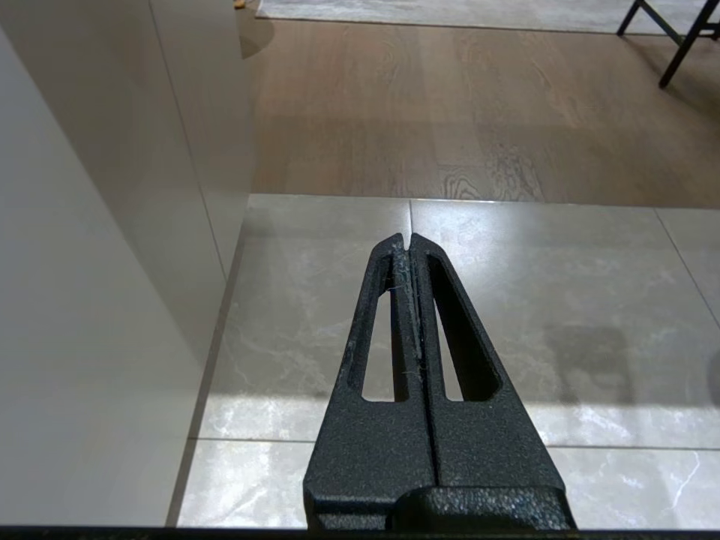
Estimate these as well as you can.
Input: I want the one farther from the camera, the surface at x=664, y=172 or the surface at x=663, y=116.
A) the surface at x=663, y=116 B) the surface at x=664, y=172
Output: A)
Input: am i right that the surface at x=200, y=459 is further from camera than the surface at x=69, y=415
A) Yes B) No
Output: A)
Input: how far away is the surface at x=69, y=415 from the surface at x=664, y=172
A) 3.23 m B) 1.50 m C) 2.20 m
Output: B)
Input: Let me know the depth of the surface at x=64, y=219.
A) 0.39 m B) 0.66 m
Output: A)
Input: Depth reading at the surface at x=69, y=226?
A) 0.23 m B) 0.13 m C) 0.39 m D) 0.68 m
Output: C)
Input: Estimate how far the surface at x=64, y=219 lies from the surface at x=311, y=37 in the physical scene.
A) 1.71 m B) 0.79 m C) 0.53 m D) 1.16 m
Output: A)
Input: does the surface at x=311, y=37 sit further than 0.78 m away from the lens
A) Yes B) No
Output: A)
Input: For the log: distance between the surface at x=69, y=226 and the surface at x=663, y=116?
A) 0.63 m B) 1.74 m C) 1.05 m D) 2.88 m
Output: B)
